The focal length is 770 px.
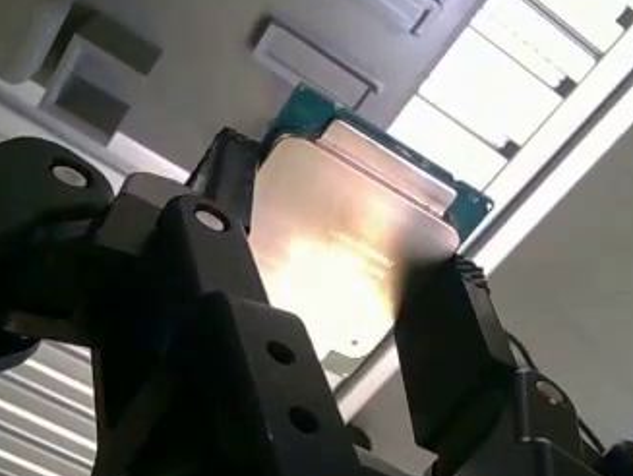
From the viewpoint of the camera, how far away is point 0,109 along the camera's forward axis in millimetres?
367

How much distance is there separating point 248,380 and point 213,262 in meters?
0.024

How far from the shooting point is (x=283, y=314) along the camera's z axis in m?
0.092

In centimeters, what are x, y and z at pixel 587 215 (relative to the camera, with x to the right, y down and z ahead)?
(47.7, -3.9, 134.5)

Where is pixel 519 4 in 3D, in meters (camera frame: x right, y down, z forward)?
(0.092, -0.105, 0.346)

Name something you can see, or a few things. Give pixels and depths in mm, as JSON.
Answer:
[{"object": "cpu", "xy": [351, 229], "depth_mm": 145}]

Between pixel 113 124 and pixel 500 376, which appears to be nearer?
pixel 500 376

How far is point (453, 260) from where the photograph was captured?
150mm

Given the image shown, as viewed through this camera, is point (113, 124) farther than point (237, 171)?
Yes

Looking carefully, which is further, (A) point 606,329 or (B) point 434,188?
(A) point 606,329

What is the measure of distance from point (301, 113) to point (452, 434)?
6.1cm

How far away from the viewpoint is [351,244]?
0.481 feet

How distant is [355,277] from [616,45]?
26.2cm

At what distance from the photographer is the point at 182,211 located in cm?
10.6

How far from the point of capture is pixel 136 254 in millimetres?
104

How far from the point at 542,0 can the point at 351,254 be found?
24.5 centimetres

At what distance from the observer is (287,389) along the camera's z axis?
0.080 m

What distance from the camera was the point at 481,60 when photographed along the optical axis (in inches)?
14.11
